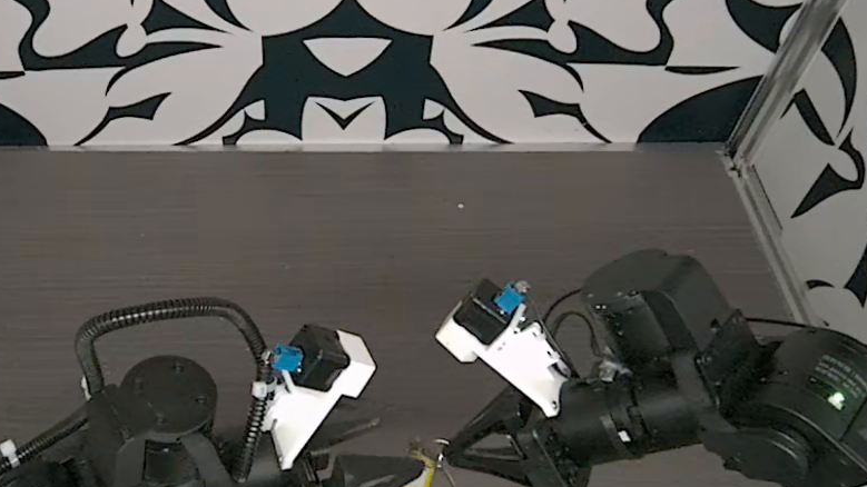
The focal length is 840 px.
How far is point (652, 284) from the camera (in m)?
0.470
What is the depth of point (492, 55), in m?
1.171
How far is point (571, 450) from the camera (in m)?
0.543
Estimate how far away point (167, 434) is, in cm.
46.7
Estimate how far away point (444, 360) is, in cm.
56.8
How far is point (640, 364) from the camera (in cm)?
49.6
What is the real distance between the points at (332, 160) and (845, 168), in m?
0.665
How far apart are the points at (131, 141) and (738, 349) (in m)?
0.948
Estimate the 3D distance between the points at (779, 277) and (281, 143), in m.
0.716
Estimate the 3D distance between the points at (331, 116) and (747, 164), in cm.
63.4
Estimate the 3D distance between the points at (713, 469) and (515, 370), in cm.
12.9
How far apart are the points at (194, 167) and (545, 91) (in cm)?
52.2
